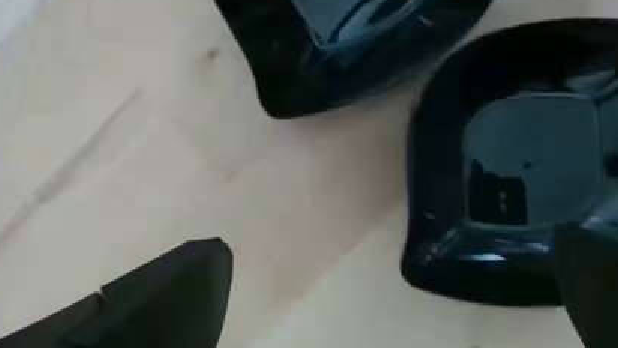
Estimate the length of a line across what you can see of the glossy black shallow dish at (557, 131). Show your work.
Physical span ≈ 8.4 cm
Edge pixels: (549, 303), (564, 20)
Apparent span = √((564 - 549)² + (303 - 20)²) = 283 px
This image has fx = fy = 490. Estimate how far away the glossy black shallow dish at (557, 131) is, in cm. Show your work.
Distance from the camera = focal length · physical span / apparent span = 490 · 8.4 / 283 = 14.5 cm
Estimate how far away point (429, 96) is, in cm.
14.9
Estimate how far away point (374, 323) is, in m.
0.171
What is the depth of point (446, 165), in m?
0.146
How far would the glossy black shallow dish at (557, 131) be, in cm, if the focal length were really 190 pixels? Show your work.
Distance from the camera = focal length · physical span / apparent span = 190 · 8.4 / 283 = 5.6 cm
